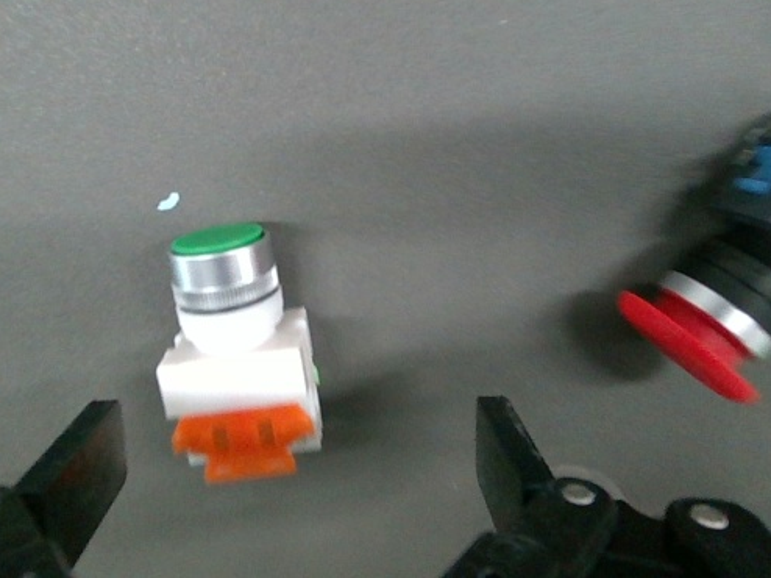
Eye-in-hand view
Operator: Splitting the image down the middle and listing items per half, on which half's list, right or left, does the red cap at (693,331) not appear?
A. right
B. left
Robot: B
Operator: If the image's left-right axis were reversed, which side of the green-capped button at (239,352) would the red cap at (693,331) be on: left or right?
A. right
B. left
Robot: B
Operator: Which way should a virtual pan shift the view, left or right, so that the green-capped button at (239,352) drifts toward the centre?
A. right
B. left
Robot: B
